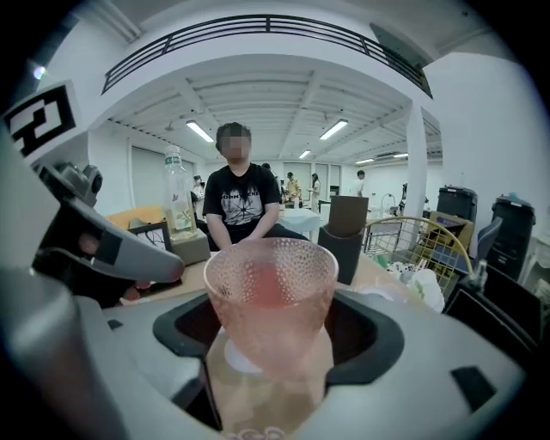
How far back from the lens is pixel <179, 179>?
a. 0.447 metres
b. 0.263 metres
b

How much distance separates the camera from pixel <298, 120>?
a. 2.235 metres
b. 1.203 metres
a

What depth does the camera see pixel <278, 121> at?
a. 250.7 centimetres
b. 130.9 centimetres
a

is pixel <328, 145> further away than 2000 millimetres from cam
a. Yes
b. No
a

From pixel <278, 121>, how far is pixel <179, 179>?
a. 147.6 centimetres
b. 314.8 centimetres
b

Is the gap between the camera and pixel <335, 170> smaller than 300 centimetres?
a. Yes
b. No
b

